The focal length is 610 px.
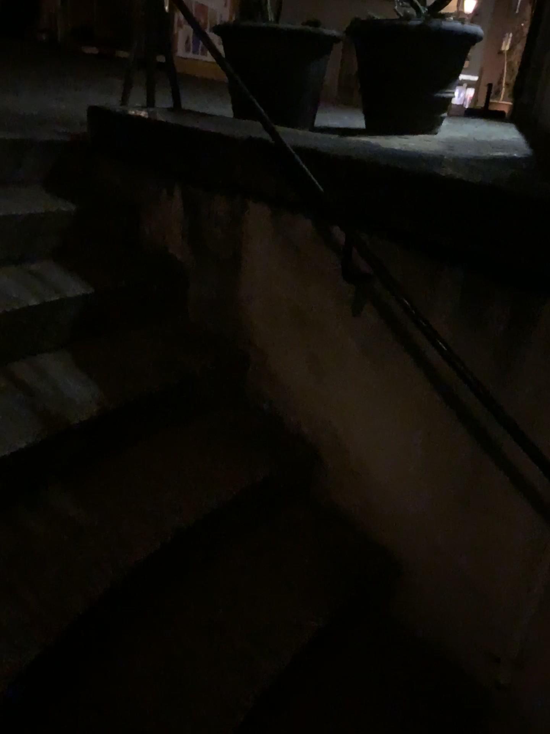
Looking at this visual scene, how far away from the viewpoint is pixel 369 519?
67.0 inches

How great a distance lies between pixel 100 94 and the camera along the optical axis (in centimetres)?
412

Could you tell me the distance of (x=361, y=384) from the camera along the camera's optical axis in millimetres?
1604

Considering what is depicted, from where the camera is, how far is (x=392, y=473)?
5.24 feet

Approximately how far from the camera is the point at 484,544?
1.44 meters

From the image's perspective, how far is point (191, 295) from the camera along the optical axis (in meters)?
2.07

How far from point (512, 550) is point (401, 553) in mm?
334

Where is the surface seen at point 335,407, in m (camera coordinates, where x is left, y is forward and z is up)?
(-0.17, 1.69, -0.13)

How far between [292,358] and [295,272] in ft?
0.83

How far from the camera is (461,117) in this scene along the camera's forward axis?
338 centimetres

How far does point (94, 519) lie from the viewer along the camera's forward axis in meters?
1.40

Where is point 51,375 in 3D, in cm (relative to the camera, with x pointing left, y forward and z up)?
(59, 163, -4)

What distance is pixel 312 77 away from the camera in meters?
2.34

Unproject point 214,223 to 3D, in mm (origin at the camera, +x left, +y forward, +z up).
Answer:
(185, 1912, 423)
